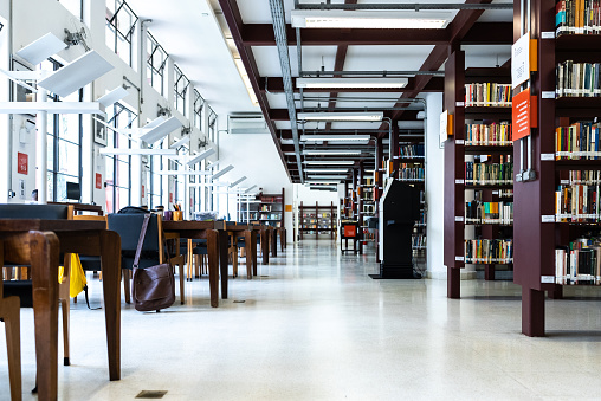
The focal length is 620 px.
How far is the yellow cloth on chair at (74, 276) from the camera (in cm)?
380.7
